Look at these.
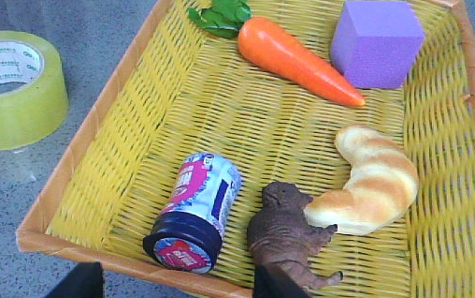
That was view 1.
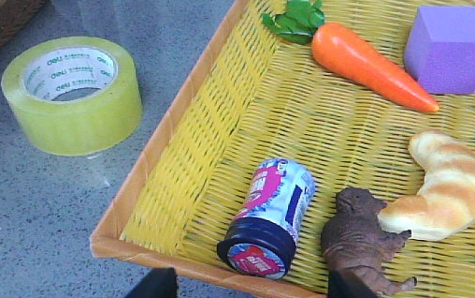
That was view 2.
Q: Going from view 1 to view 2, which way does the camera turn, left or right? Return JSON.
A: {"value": "left"}
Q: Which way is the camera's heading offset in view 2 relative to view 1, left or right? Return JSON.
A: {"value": "left"}
